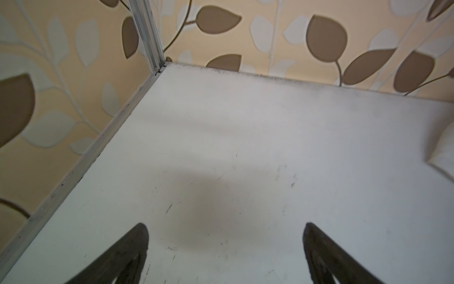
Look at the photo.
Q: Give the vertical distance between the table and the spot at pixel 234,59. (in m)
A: The spot at pixel 234,59 is 0.016 metres above the table.
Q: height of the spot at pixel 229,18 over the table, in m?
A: The spot at pixel 229,18 is 0.100 metres above the table.
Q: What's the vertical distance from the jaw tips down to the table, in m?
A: The fingertips are 0.117 metres off the table.
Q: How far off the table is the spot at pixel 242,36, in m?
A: The spot at pixel 242,36 is 0.069 metres above the table.
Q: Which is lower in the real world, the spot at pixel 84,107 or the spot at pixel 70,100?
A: The one that's lower is the spot at pixel 84,107.
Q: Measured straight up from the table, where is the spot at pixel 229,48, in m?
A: Measured up from the table, the spot at pixel 229,48 is at 0.040 metres.
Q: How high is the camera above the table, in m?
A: The lens's height over the table is 0.223 metres.
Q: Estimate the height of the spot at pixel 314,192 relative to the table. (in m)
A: Measured up from the table, the spot at pixel 314,192 is at 0.000 metres.
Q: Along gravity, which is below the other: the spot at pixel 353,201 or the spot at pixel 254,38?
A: The one that's lower is the spot at pixel 353,201.
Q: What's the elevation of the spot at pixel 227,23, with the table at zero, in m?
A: Measured up from the table, the spot at pixel 227,23 is at 0.089 metres.
